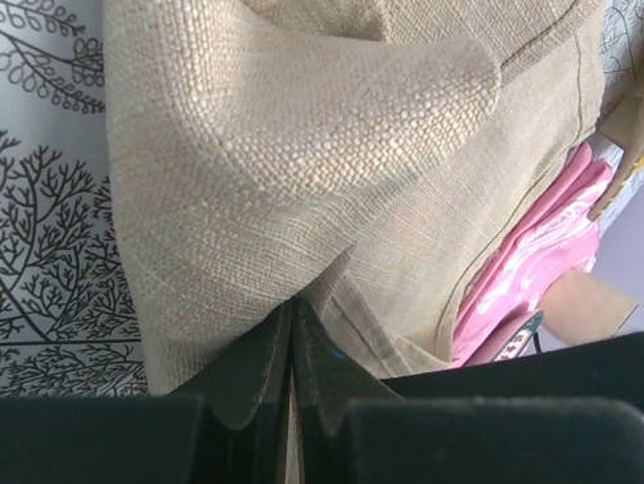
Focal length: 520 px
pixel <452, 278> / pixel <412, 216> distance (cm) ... 10
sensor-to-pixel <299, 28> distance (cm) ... 9
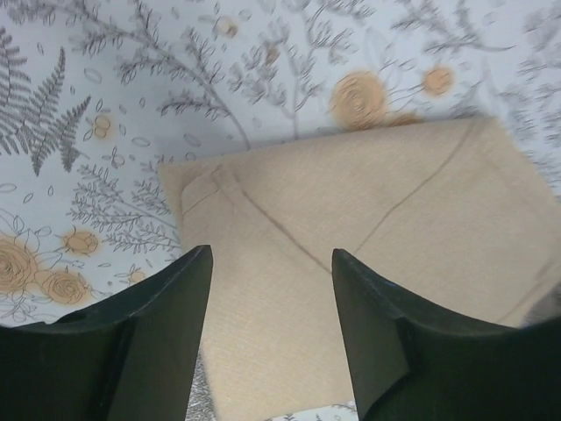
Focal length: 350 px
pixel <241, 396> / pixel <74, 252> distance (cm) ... 16
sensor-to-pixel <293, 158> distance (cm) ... 21
